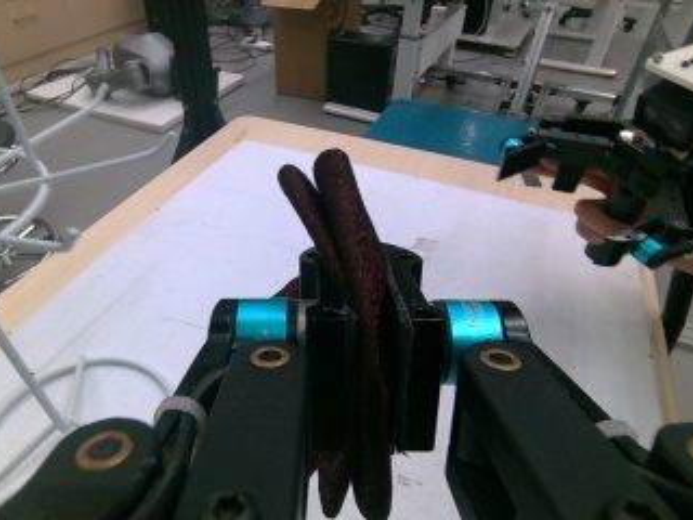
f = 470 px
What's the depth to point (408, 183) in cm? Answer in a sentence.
Point (408, 183) sits 59.4 cm from the camera.

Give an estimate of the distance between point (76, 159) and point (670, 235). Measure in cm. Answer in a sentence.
Point (76, 159) and point (670, 235) are 205.3 cm apart.

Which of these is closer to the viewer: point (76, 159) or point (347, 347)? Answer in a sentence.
Comparing point (76, 159) with point (347, 347), the nearer to the camera is point (347, 347).

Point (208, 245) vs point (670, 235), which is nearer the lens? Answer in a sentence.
When point (208, 245) and point (670, 235) are compared by distance to the camera, the closer is point (670, 235).

